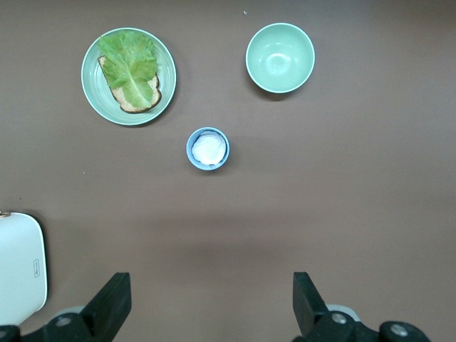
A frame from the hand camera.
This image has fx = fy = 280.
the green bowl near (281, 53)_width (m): 0.135
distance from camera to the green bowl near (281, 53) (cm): 57.6
